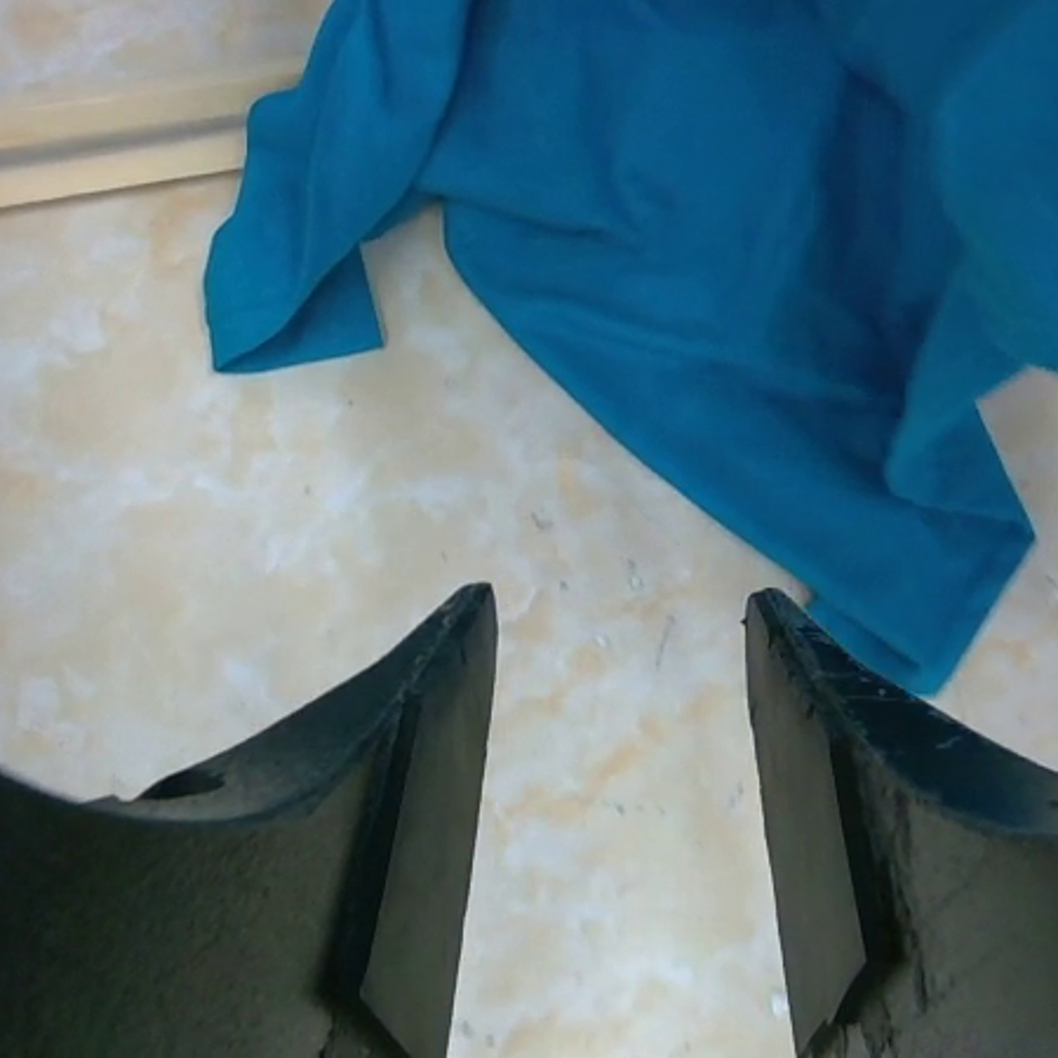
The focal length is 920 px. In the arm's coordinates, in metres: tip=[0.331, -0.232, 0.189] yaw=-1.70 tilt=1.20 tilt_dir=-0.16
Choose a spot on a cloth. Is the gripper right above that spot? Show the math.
Cloth: pixel (779, 186)
Spot straight below the gripper: (586, 713)
Offset right in the picture ≈ 0.066 m
Offset up in the picture ≈ 0.183 m
Picture right, in the arm's axes = (cos(yaw), sin(yaw)) = (cos(-1.70), sin(-1.70)) = (-0.129, -0.992)
Picture up, in the arm's axes = (-sin(yaw), cos(yaw)) = (0.992, -0.129)
Move = offset right × picture right + offset up × picture up = 0.066 × (-0.129, -0.992) + 0.183 × (0.992, -0.129) = (0.173, -0.089) m
Goal = tip + move = (0.331, -0.232) + (0.173, -0.089) = (0.504, -0.321) m
Distance to move = √(0.173² + (-0.089)²) = 0.195 m
Lined up (within 0.02 m)? 0.195 ≥ 0.02, so no
